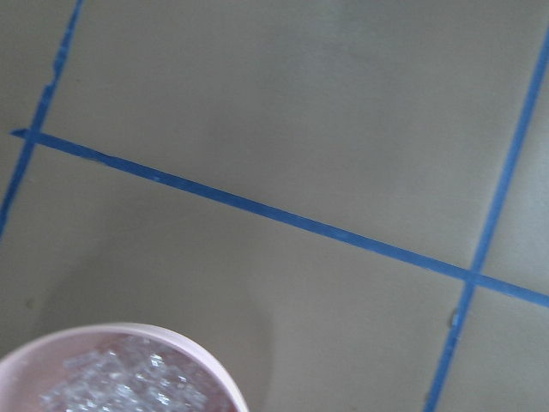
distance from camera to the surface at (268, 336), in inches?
13.6 inches
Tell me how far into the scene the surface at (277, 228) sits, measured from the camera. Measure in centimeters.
34.7 centimeters
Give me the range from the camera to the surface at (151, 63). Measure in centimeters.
34.8 centimeters
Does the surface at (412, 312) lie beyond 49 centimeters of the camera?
no
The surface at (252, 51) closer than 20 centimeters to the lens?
no
